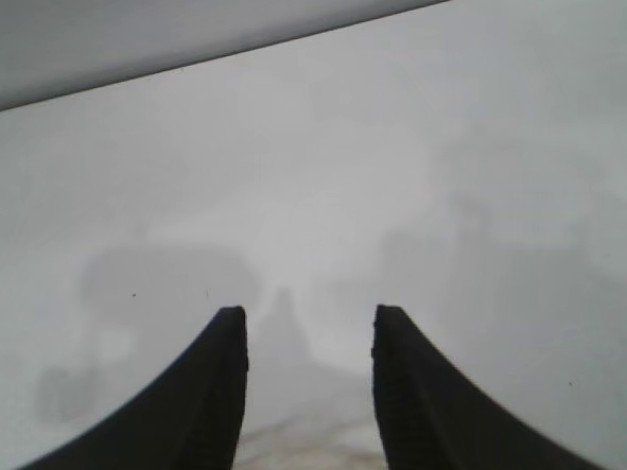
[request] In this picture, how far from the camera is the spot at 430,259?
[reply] Estimated at 29.3 centimeters.
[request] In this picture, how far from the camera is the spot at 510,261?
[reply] Estimated at 29.7 centimeters.
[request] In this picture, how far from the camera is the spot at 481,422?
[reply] Estimated at 7.8 centimeters.
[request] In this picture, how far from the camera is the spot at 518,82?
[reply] Estimated at 32.6 centimeters.
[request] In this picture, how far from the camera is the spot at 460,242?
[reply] Estimated at 29.7 centimeters.
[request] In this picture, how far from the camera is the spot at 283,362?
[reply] Estimated at 27.4 centimeters.
